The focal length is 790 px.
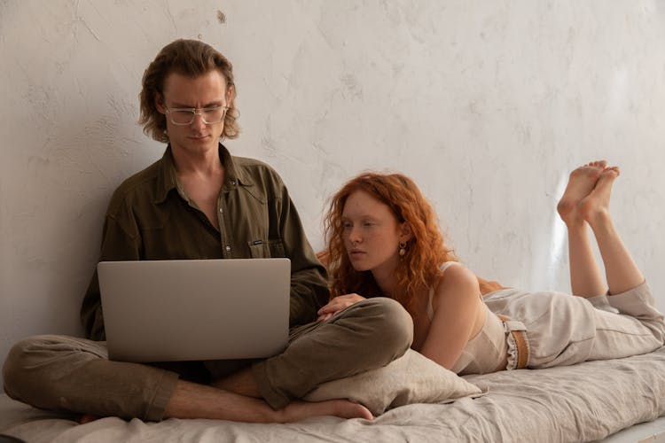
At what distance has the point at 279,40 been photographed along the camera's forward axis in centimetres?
269

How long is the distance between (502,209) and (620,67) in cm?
117

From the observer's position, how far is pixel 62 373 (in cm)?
173

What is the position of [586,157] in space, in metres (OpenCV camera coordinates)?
(1.25, -0.32, 3.89)

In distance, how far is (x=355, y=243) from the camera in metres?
2.23

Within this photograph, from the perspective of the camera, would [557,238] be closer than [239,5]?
No

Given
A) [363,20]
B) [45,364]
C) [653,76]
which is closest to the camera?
[45,364]

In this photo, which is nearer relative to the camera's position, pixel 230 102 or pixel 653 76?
pixel 230 102

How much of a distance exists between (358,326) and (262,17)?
4.25 ft

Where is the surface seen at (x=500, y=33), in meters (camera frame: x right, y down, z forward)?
(0.74, -0.82, 3.46)

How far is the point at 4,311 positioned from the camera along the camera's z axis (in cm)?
213

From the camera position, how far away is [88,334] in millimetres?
2209

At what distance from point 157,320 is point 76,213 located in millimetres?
753

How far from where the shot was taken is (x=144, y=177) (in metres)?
2.24

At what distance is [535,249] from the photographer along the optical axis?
12.0ft

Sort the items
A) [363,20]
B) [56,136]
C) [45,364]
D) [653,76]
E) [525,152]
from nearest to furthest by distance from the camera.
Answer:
[45,364], [56,136], [363,20], [525,152], [653,76]

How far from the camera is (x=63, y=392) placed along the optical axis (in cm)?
171

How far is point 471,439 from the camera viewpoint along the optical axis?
1664mm

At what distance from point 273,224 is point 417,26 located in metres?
1.18

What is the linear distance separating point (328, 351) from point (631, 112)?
118 inches

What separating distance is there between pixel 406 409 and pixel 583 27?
2694mm

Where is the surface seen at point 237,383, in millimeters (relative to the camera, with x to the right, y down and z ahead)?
(-221, 375, 1835)

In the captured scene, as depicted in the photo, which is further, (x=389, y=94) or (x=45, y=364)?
(x=389, y=94)
